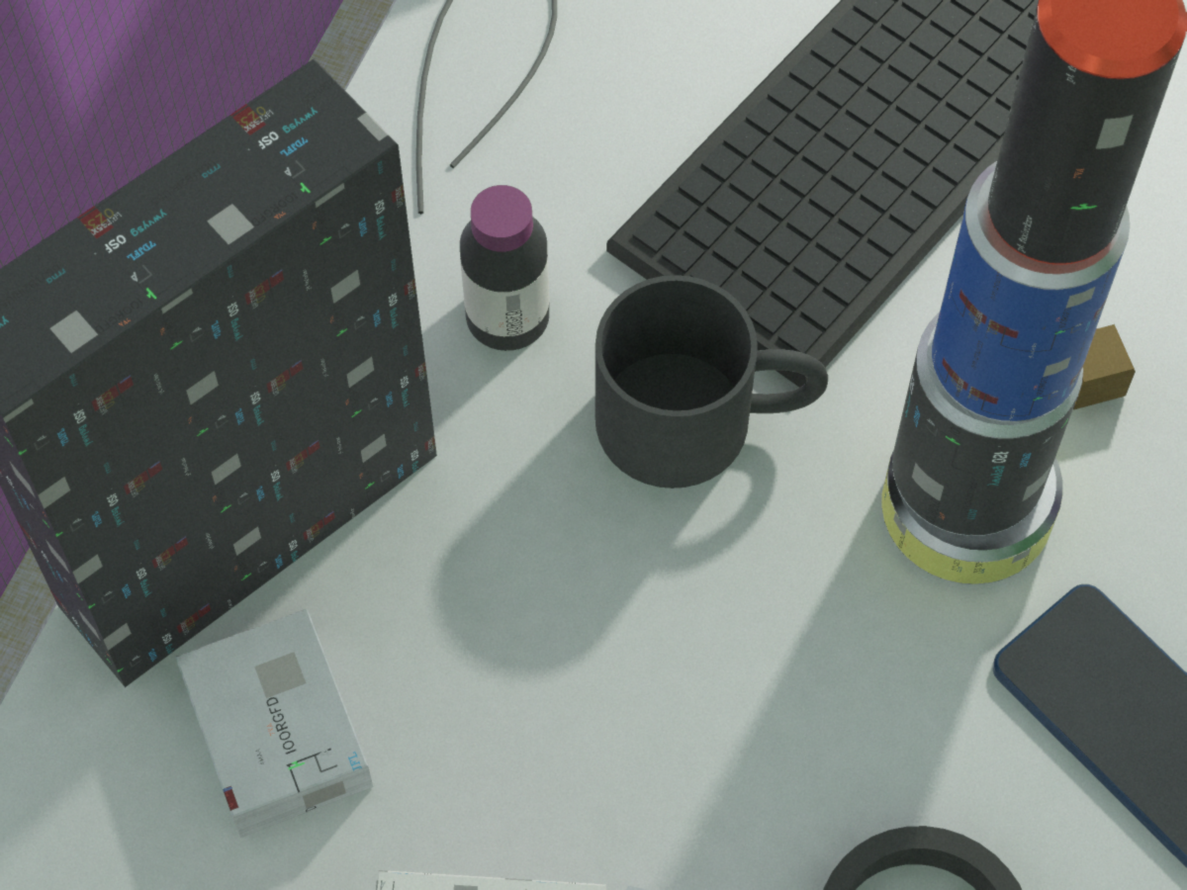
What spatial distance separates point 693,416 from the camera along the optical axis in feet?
3.854

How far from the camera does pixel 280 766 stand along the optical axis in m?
1.142

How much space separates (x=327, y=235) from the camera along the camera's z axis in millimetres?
1016

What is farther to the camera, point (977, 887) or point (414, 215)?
point (414, 215)

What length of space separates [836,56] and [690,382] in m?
0.209

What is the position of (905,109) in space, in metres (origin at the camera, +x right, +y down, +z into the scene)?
(0.166, -0.178, 1.324)

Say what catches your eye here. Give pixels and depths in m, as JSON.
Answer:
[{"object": "box", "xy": [214, 370], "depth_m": 1.031}, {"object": "keyboard", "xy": [839, 167], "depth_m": 1.308}]

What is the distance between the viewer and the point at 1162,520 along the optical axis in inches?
48.53

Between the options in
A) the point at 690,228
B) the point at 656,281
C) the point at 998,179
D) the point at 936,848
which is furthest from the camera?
the point at 690,228

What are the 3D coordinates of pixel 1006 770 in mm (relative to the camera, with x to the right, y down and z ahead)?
(194, 153, 1173)

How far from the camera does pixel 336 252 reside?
3.382 feet

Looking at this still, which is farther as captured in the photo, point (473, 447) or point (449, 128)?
point (449, 128)

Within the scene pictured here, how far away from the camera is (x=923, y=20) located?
1.355 metres

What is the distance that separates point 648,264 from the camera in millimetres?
1284

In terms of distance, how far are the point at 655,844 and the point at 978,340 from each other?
0.288m

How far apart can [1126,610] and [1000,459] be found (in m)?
0.144

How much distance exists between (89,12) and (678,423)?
0.811m

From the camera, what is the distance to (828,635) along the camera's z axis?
120.5 centimetres
